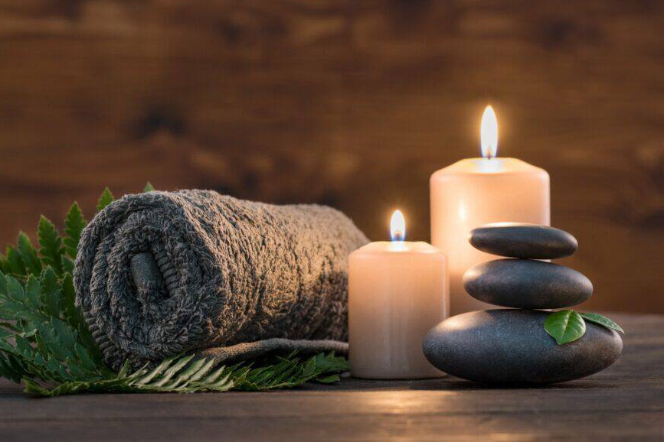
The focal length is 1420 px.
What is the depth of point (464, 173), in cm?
94.4
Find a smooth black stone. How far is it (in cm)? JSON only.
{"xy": [515, 349], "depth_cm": 82.1}
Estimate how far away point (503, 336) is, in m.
0.826
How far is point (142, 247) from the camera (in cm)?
84.4
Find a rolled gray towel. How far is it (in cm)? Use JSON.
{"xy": [212, 277], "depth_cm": 82.4}
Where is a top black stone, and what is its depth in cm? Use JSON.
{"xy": [523, 241], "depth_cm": 84.5}
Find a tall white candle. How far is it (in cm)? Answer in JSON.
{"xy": [482, 206], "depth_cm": 93.4}
